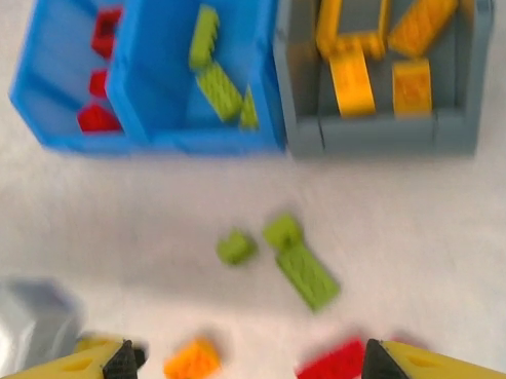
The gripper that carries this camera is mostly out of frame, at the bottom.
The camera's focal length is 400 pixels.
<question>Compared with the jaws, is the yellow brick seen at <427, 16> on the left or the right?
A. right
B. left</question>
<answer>A</answer>
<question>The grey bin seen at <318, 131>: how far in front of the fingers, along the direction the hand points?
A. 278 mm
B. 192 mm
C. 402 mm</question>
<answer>A</answer>
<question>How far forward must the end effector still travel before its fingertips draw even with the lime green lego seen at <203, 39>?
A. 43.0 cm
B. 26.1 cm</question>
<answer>A</answer>
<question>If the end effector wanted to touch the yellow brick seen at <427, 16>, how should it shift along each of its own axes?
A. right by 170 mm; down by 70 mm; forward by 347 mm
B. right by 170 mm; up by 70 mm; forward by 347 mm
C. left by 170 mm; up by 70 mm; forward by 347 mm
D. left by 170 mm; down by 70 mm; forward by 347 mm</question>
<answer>B</answer>
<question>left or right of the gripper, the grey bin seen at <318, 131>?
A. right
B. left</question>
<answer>A</answer>
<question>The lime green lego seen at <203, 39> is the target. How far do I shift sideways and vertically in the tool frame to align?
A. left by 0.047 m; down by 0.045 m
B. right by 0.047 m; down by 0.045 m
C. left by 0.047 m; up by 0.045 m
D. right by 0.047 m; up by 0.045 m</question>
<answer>C</answer>
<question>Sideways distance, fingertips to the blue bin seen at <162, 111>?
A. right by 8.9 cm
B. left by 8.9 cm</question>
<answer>B</answer>
